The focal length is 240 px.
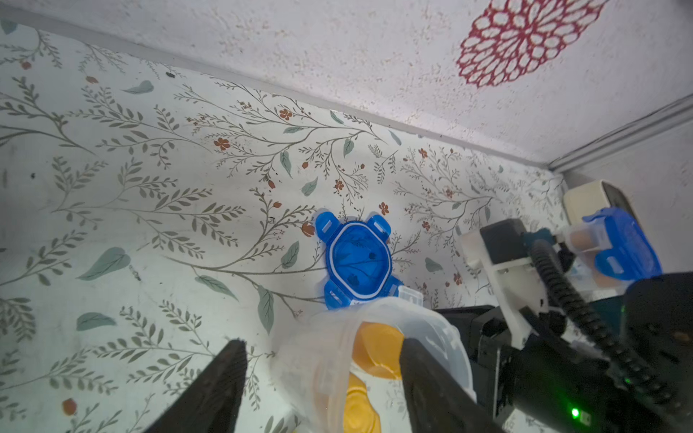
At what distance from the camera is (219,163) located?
9.89 inches

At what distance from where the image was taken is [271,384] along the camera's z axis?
0.205 meters

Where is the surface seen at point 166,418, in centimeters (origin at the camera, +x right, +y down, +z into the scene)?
(-3.9, 4.6, 5.8)

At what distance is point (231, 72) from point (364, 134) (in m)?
0.188

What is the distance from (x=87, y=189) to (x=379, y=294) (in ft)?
0.926

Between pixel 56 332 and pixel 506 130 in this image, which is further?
pixel 506 130

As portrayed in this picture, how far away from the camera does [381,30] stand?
28.9cm

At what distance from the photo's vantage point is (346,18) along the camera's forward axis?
272 millimetres

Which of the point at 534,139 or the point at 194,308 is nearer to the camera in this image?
the point at 194,308

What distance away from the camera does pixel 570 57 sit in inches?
14.16

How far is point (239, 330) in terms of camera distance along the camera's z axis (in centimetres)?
20.9

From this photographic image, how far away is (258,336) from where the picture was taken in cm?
21.3

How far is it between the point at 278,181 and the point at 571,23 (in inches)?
16.53

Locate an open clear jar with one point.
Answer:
[431, 329]

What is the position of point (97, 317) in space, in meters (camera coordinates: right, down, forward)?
(-0.168, 0.071, 0.175)

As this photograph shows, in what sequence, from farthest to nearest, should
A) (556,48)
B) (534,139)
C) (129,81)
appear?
(534,139), (556,48), (129,81)

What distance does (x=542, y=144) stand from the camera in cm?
55.6

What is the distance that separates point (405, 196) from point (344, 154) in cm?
10.3
